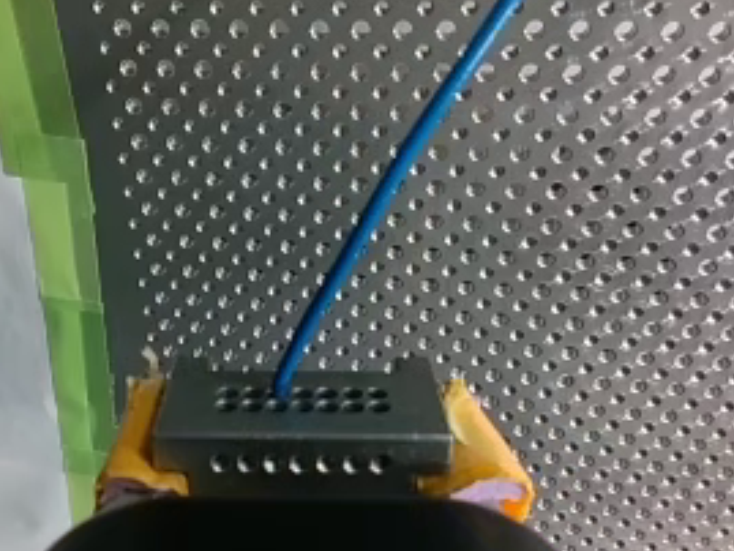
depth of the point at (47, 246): 19 in
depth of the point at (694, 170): 17 in
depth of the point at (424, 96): 16 in
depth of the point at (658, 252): 18 in
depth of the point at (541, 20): 15 in
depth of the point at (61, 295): 20 in
